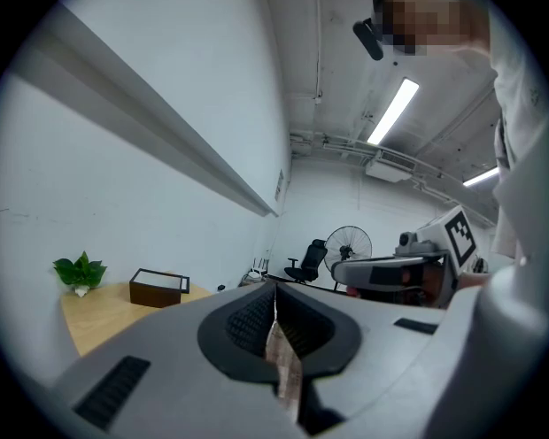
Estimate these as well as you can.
Prompt: Need depth of the spot at pixel 342,226 from the camera.
Response: 3.03 metres

Prompt: Can you see whether the spot at pixel 201,223 or the spot at pixel 314,275 is farther from the camera?
Response: the spot at pixel 314,275

Prompt: How much extra depth does the spot at pixel 298,275 have over the spot at pixel 218,235?
Response: 1.30 metres

